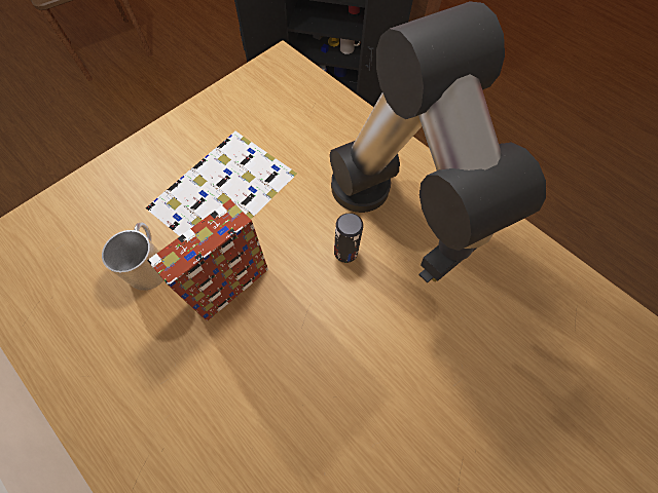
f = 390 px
The depth of the mug at (131,255) is 0.83 m.
The estimated distance from the mug at (131,255) to the can at (348,237) is 0.47 m.
The distance from the camera to the spot at (514,112) is 2.26 m.
The depth of the box at (213,260) is 0.64 m.
The can at (348,237) has a depth from the camera of 0.74 m.
